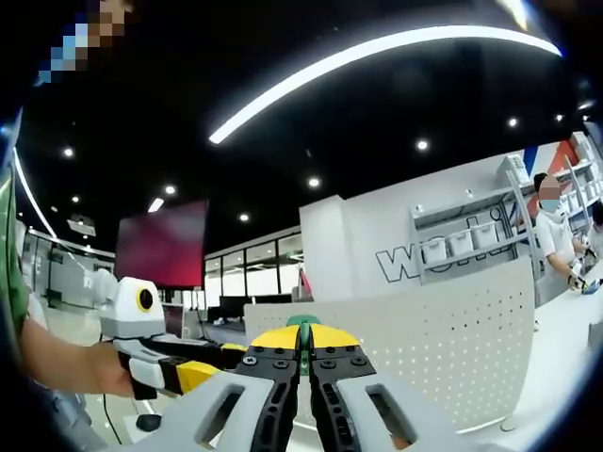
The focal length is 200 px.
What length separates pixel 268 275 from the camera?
14.104 feet

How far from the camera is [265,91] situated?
1.213m

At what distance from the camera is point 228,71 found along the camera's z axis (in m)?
1.341

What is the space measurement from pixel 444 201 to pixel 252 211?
11.393ft

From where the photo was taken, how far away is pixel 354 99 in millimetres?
1787

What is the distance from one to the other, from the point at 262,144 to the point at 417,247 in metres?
2.260

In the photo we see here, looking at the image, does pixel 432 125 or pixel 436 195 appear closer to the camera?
pixel 432 125

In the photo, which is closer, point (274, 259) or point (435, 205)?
point (435, 205)

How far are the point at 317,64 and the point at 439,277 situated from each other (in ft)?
8.740

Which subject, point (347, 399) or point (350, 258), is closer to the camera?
point (347, 399)

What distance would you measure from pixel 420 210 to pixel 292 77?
182.1 cm

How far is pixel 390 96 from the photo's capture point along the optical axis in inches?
66.32

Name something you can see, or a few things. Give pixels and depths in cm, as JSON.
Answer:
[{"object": "dark red wall screen", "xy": [159, 246], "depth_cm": 66.3}, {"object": "mounting plate", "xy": [424, 339], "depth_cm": 27.4}]

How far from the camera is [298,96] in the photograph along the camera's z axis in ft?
5.810

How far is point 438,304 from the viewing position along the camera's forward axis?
277 millimetres

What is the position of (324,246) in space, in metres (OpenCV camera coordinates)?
(0.291, 0.189, 2.882)

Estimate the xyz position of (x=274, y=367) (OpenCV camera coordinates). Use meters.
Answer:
(-0.011, 0.051, 0.062)

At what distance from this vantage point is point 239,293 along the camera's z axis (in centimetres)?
472.8
